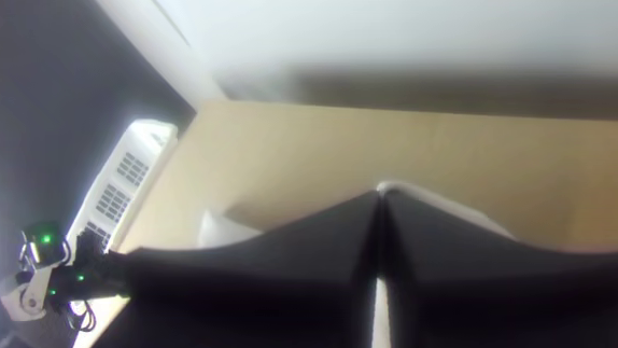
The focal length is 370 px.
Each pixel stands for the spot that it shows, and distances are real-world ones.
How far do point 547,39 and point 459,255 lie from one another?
601 mm

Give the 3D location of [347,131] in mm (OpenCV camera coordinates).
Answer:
(59, -65, 572)

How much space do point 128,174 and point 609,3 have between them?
1.328 m

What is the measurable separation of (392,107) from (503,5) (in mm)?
444

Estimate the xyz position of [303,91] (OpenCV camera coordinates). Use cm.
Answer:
(-2.0, -24.3, 107.6)

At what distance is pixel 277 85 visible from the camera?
3.702ft

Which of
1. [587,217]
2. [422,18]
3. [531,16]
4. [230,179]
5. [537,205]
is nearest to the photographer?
[587,217]

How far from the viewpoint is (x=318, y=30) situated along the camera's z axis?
78.3 cm

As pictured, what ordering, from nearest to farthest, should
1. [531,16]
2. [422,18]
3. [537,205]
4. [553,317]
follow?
[553,317]
[537,205]
[531,16]
[422,18]

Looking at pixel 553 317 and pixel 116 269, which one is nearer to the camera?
pixel 553 317

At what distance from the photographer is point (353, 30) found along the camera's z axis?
720 mm

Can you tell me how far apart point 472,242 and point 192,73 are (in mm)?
1557

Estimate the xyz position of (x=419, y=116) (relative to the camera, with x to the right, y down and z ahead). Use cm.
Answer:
(15.7, -8.0, 50.6)

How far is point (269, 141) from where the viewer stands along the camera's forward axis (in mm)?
666

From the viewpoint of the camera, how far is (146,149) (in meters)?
1.173

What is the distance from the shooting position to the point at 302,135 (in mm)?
624

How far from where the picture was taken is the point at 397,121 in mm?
526

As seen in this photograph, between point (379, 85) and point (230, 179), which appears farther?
point (379, 85)

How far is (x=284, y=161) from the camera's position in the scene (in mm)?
615

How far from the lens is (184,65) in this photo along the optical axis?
1.434m

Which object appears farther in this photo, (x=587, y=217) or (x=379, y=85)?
(x=379, y=85)

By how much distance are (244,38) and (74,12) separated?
1.073m

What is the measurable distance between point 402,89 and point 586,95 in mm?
416
